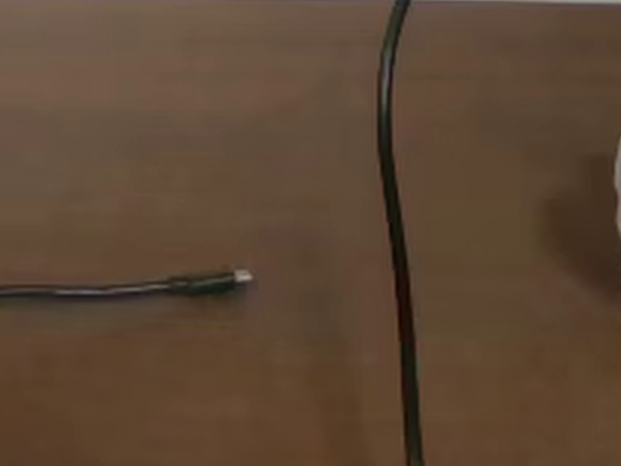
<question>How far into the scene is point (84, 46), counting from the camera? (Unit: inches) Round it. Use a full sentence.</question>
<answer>Seen from the camera, point (84, 46) lies at a depth of 22 in.</answer>
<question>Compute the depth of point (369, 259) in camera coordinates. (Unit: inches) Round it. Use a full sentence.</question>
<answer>Point (369, 259) is at a depth of 16 in.</answer>
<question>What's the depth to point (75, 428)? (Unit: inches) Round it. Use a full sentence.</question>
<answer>The depth of point (75, 428) is 13 in.</answer>
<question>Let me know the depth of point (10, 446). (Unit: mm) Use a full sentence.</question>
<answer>The camera sees point (10, 446) at a depth of 321 mm.</answer>
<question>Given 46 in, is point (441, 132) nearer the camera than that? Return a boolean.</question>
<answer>True</answer>
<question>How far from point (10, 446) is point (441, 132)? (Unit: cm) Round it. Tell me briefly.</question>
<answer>Straight-line distance, point (441, 132) to point (10, 446): 26 cm.</answer>
